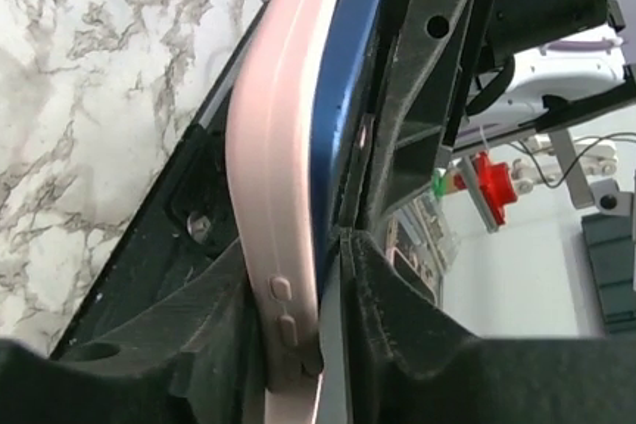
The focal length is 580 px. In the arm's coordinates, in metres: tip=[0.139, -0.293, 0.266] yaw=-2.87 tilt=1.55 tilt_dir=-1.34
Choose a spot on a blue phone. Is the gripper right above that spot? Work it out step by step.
Blue phone: at (351, 59)
Where the gripper would land: left of the picture
Error right in the picture ~ -0.051 m, ignoring height (the point only appears right of the landing spot because of the viewpoint)
Error up in the picture ~ -0.003 m
Picture right, in the arm's axes = (cos(yaw), sin(yaw)) = (cos(-2.87), sin(-2.87)) = (-0.963, -0.268)
Picture up, in the arm's axes = (-sin(yaw), cos(yaw)) = (0.268, -0.963)
Move = error right * picture right + error up * picture up = -0.051 * (-0.963, -0.268) + (-0.003) * (0.268, -0.963) = (0.048, 0.017) m
Target = tip + move = (0.139, -0.293) + (0.048, 0.017) = (0.187, -0.276) m
Length of the move = sqrt(0.048**2 + 0.017**2) = 0.051 m
Lined up (within 0.02 m)? 0.051 >= 0.02, so no
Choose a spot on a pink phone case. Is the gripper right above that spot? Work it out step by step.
Pink phone case: at (277, 133)
Where the gripper would land: left of the picture
Error right in the picture ~ -0.058 m, ignoring height (the point only appears right of the landing spot because of the viewpoint)
Error up in the picture ~ -0.020 m
Picture right, in the arm's axes = (cos(yaw), sin(yaw)) = (cos(-2.87), sin(-2.87)) = (-0.963, -0.268)
Picture up, in the arm's axes = (-sin(yaw), cos(yaw)) = (0.268, -0.963)
Move = error right * picture right + error up * picture up = -0.058 * (-0.963, -0.268) + (-0.020) * (0.268, -0.963) = (0.050, 0.035) m
Target = tip + move = (0.139, -0.293) + (0.050, 0.035) = (0.189, -0.258) m
Length of the move = sqrt(0.050**2 + 0.035**2) = 0.061 m
Lined up (within 0.02 m)? 0.061 >= 0.02, so no
